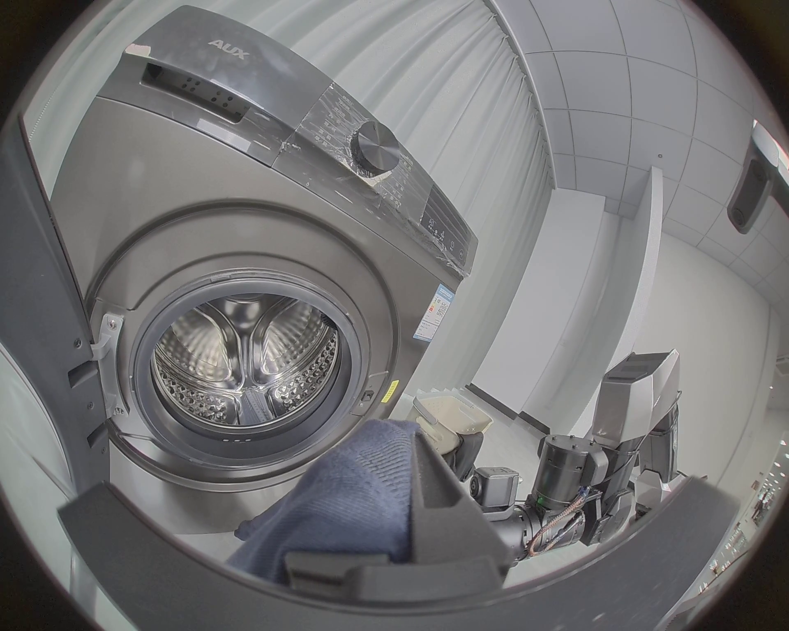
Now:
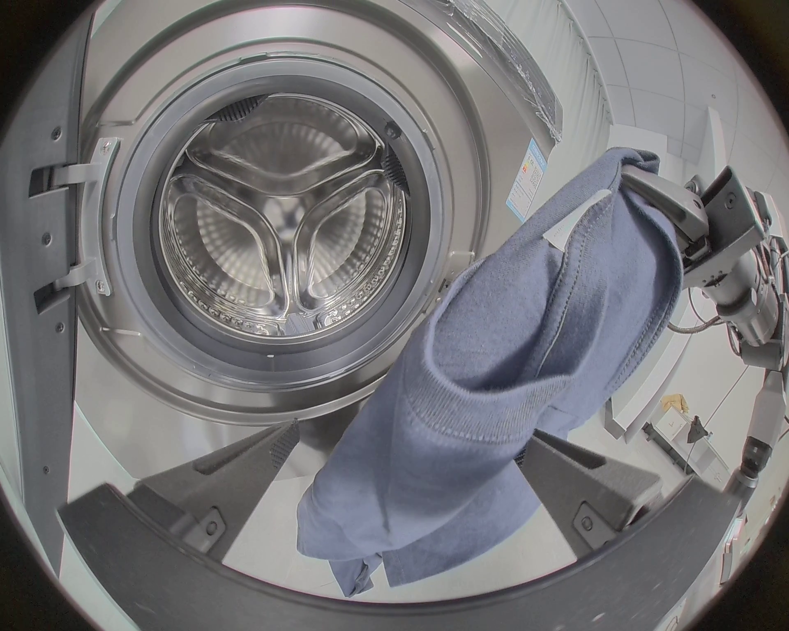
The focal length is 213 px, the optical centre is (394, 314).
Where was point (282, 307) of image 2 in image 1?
[238, 382]
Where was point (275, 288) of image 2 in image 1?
[233, 367]
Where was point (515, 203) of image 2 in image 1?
[422, 333]
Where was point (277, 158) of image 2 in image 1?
hidden
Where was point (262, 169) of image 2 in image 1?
hidden
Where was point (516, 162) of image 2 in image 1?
[424, 307]
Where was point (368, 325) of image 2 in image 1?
[309, 420]
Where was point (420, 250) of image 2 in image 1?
[345, 377]
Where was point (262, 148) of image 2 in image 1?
hidden
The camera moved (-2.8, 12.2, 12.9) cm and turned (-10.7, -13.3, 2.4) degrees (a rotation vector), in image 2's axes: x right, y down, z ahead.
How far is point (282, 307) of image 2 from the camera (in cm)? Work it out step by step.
Match in image 1: (238, 382)
Lens distortion: too large to triangulate
Estimated depth ≈ 50.0 cm
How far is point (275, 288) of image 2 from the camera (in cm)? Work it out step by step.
Match in image 1: (233, 367)
Lens distortion: too large to triangulate
Estimated depth ≈ 47.2 cm
